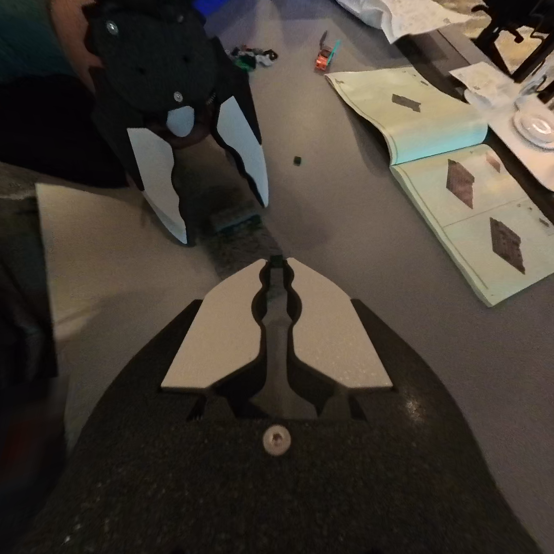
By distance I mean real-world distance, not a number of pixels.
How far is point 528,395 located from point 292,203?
0.968ft

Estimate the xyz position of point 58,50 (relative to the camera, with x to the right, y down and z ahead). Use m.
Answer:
(-0.178, -0.185, 0.190)

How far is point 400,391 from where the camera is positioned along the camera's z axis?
0.063 meters

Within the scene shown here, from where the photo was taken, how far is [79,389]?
0.168 m

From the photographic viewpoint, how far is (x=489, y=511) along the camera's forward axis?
1.70 inches

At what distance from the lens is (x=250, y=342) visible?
0.076 m

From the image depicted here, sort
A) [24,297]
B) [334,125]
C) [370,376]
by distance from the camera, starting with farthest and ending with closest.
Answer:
[334,125] > [24,297] > [370,376]

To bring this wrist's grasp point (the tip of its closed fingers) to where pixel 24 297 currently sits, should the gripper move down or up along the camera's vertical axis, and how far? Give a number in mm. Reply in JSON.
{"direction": "down", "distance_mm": 31}

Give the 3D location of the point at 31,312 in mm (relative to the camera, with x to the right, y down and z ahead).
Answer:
(-271, 40, 256)

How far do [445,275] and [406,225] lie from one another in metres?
0.070

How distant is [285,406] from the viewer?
7.26 inches

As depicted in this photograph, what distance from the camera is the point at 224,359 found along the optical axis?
0.071 meters

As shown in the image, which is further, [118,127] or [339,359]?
[118,127]

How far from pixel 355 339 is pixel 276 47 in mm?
472

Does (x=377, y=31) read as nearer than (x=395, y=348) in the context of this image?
No

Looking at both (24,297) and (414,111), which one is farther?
(414,111)

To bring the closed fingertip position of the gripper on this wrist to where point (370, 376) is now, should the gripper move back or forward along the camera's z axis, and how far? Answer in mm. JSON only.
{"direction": "back", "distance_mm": 78}

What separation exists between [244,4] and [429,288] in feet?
1.758

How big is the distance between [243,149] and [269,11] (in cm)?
39.4

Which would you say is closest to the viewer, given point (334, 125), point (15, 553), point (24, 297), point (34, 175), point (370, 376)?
point (15, 553)

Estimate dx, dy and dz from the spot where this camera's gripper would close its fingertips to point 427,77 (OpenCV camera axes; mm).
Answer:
(256, -332, 252)

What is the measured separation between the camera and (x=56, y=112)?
0.762 ft

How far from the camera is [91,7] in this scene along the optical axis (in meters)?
0.132

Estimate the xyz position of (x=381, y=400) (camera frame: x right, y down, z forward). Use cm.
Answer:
(2.7, 3.2, 6.0)

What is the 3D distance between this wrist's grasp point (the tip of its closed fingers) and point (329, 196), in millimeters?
163

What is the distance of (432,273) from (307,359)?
0.244m

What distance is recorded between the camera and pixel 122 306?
0.192 m
